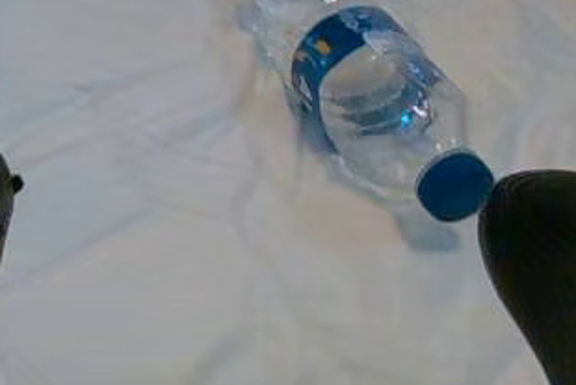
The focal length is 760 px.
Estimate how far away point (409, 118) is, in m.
0.354
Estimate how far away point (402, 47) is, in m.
0.349
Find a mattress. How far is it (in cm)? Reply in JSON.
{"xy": [240, 376], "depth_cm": 28.4}
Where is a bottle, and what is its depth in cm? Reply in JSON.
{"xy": [361, 79], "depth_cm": 34.9}
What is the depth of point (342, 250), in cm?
32.8
